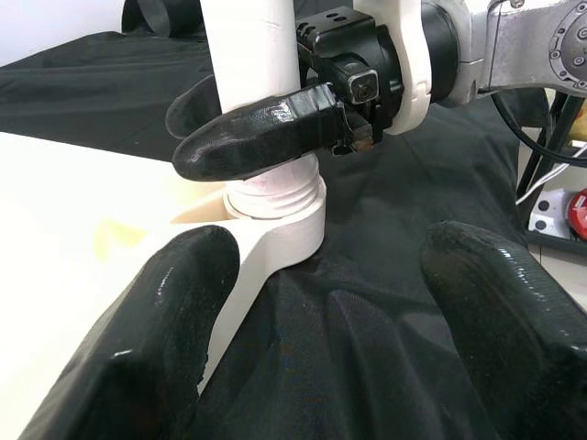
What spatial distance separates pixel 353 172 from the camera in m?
0.304

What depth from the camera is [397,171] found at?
0.987 feet

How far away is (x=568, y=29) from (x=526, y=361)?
171mm

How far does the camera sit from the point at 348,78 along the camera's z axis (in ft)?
0.465

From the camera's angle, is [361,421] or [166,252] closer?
[166,252]

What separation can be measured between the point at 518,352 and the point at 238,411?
5.70 inches

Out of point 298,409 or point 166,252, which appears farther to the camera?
point 298,409

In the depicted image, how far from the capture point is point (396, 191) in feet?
0.925

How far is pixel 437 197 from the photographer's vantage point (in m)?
0.273

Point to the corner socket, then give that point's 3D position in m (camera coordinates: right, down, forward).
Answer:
(274, 214), at (-0.011, -0.004, 0.203)

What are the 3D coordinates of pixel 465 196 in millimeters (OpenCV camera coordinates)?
(125, -19, 271)

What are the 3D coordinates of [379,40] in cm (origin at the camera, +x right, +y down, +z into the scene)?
(3.5, -7.6, 15.4)

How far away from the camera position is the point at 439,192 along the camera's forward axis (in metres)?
0.277

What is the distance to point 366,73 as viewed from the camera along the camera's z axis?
144 millimetres

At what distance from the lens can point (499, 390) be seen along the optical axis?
67 millimetres

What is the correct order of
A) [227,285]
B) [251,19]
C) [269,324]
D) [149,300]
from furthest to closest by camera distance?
[269,324], [251,19], [227,285], [149,300]

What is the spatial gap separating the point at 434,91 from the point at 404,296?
111 mm

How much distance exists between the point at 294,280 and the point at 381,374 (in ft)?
0.242
